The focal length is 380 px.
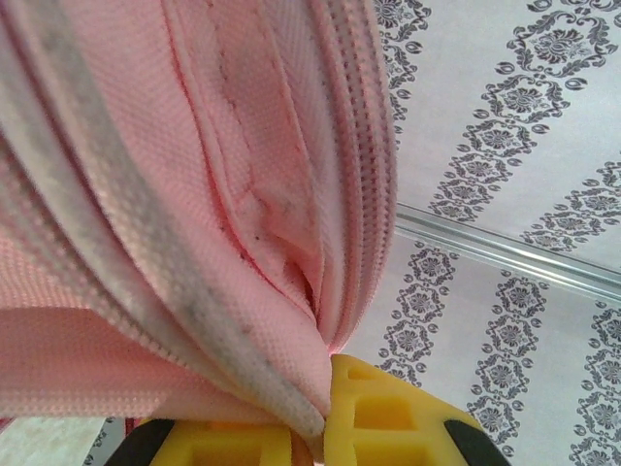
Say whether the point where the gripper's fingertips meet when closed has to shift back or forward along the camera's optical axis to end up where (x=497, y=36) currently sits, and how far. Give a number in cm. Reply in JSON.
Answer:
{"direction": "forward", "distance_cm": 20.4}

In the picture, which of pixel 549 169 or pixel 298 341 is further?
pixel 549 169

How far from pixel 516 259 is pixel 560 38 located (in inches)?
14.23

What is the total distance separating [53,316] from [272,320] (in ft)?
0.131

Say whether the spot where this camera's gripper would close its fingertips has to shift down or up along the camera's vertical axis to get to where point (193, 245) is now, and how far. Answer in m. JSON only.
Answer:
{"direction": "up", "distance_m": 0.033}

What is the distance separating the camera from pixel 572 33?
0.900 feet

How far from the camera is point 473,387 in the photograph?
0.531m

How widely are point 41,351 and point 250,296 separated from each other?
0.040 m

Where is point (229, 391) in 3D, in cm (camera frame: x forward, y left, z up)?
(6.3, 1.2, -2.6)

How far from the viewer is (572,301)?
555 mm

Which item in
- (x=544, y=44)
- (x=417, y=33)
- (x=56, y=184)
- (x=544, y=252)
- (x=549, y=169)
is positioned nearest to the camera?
(x=56, y=184)

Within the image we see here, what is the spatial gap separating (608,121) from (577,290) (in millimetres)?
320

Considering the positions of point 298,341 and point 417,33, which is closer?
point 298,341

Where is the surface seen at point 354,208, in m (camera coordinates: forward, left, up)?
(0.080, -0.011, 0.006)

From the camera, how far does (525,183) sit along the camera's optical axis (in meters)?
0.444

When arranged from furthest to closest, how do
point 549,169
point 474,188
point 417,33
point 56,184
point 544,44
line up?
point 474,188, point 549,169, point 417,33, point 544,44, point 56,184

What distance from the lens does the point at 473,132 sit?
15.84 inches

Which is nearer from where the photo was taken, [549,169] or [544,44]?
[544,44]

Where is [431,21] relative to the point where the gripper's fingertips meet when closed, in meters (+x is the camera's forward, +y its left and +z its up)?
(0.213, -0.102, 0.208)

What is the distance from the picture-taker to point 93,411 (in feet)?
0.211

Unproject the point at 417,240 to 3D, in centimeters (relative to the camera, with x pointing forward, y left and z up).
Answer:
(61.2, -18.2, -0.6)

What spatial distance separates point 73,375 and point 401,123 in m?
0.427

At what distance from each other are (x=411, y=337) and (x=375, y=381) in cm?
52.2

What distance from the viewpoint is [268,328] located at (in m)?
0.063

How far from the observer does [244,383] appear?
0.198 ft

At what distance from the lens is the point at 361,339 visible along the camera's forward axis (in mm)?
570

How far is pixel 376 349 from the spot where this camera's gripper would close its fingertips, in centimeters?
49.9
